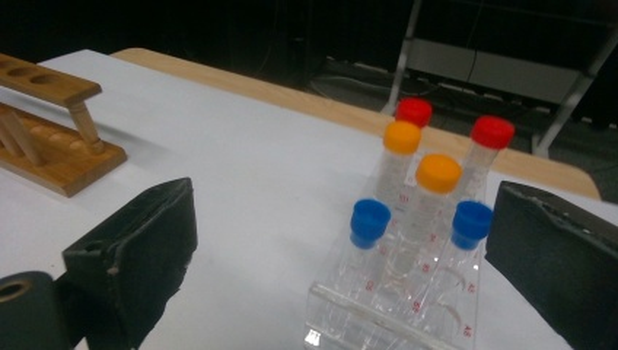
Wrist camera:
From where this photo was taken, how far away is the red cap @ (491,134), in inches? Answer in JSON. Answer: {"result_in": 7.0}
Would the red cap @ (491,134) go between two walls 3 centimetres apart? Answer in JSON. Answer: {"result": true}
